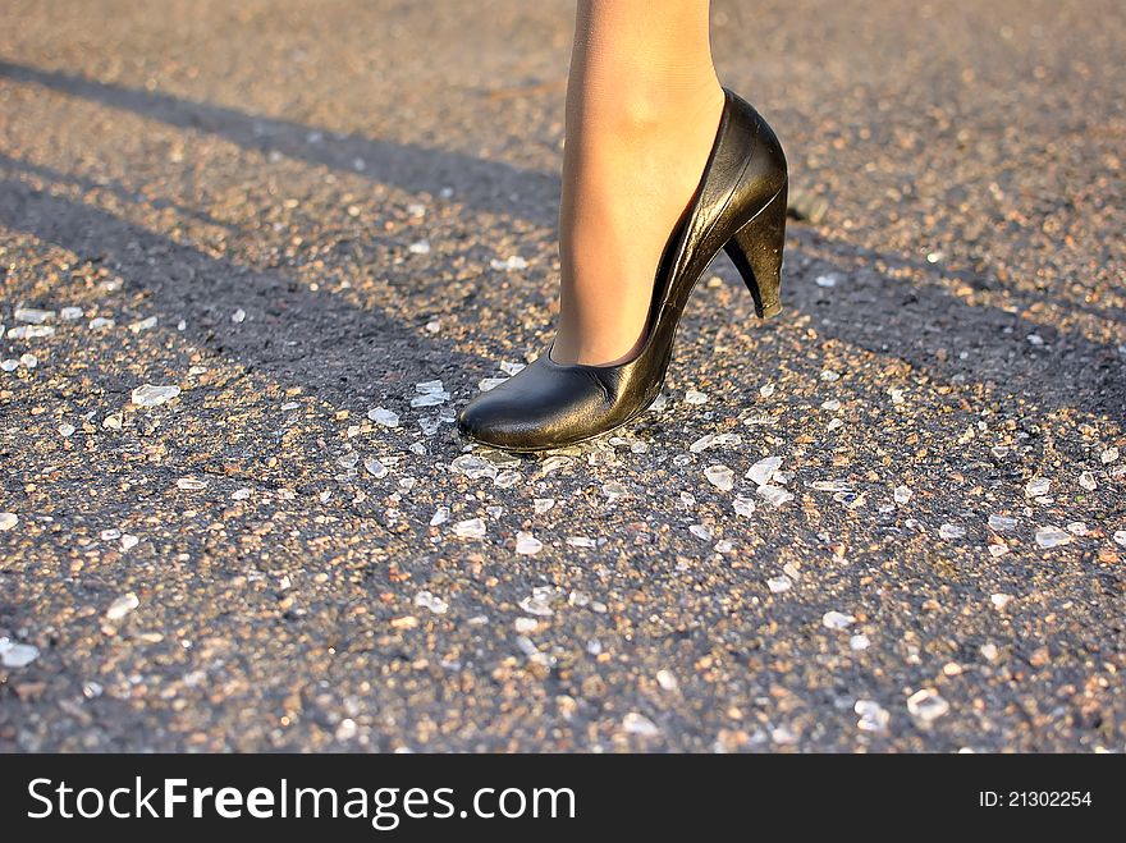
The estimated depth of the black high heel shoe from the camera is 94.4 cm.
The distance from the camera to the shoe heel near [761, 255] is 99.5 cm.
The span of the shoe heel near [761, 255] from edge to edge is 3.2 cm.
